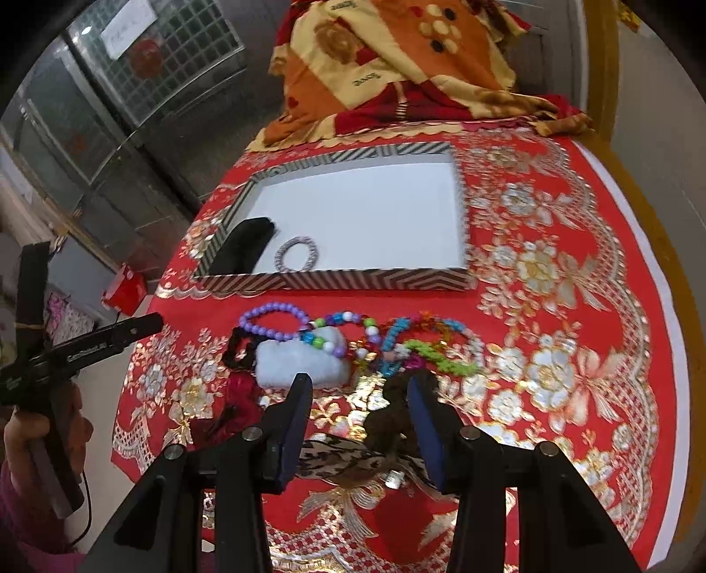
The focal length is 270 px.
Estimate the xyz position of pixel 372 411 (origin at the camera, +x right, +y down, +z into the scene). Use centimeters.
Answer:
(1.3, 7.7, 20.2)

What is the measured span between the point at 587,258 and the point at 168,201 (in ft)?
4.867

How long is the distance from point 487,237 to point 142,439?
0.513 meters

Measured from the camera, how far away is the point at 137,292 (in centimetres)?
186.2

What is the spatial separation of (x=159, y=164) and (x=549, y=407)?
1.490 metres

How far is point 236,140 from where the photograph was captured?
79.3 cm

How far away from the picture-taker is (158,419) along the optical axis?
27.1cm

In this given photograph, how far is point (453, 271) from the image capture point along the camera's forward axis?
0.213m

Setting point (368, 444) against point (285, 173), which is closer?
point (368, 444)

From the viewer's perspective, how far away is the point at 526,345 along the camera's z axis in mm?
199

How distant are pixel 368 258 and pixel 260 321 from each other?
5.36 inches

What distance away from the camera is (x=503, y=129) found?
356 millimetres

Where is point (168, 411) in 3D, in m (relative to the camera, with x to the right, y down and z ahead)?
(-0.240, 0.126, 0.272)

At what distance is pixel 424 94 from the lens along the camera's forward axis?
41.5 centimetres

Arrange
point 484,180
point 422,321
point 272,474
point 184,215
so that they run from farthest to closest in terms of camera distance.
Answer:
point 184,215, point 484,180, point 422,321, point 272,474

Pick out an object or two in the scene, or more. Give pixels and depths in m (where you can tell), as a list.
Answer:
- patterned band (349,459)
- brown scrunchie (393,419): 0.186 m

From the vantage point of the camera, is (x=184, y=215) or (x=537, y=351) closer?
(x=537, y=351)

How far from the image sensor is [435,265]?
0.260 metres
